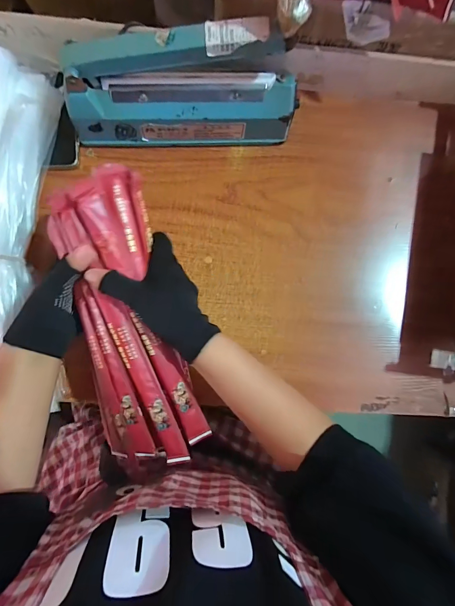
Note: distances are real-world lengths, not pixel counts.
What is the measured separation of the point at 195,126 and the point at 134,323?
0.968 ft

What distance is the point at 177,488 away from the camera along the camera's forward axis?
0.302m

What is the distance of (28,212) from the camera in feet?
1.394

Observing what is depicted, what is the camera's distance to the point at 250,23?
0.343 meters

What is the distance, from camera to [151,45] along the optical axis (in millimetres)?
348

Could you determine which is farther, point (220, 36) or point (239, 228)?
point (239, 228)

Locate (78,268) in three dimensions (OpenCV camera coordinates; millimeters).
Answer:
(-150, -34, 316)

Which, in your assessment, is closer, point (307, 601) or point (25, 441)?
point (307, 601)

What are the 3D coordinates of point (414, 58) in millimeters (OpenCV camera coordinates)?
(260, -341, 437)

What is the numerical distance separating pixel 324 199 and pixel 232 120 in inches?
6.96

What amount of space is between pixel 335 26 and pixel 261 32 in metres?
0.133

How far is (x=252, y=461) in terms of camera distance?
43.1 centimetres

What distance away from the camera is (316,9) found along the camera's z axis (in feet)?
1.269

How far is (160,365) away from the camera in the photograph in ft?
1.165

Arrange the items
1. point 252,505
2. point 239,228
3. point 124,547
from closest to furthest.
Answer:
1. point 124,547
2. point 252,505
3. point 239,228

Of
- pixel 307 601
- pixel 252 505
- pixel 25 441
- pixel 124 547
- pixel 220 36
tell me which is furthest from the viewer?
pixel 220 36

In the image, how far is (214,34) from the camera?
0.345 m

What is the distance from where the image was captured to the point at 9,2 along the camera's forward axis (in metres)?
0.618

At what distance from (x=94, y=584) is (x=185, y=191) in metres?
0.444

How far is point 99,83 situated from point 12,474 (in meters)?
0.445

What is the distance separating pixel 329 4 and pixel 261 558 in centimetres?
57.4

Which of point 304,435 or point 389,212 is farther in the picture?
point 389,212

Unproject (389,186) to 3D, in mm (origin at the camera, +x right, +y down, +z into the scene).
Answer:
(259, -185, 500)
